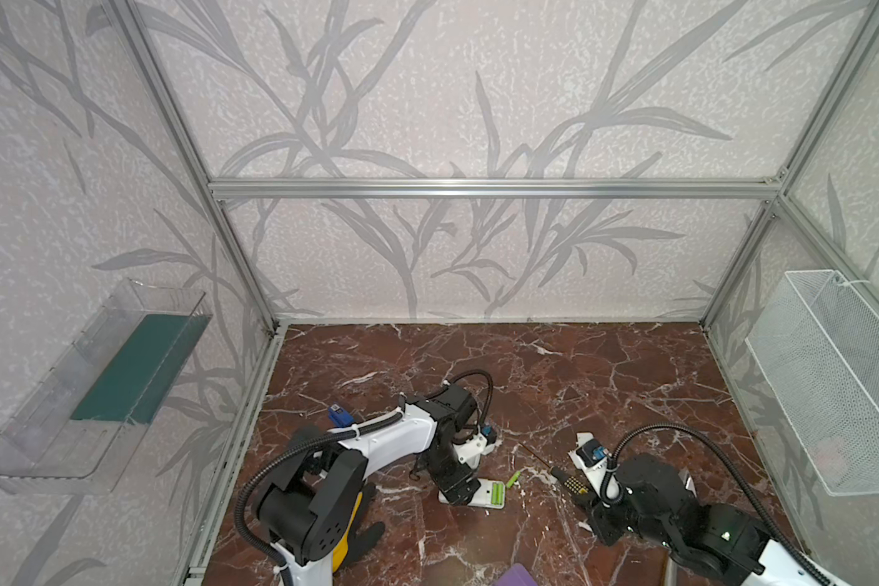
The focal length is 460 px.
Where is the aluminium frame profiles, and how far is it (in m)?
(280, 326), 1.279 m
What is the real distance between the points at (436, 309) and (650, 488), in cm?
82.8
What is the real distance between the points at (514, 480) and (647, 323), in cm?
60.3
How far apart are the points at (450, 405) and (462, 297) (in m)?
0.514
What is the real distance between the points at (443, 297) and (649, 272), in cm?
53.6
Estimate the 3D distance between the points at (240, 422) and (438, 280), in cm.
59.7
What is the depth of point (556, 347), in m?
1.200
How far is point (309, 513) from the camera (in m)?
0.500
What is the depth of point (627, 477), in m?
0.583
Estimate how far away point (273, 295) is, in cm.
121.7
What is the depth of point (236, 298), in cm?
114.2
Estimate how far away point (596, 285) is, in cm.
121.4
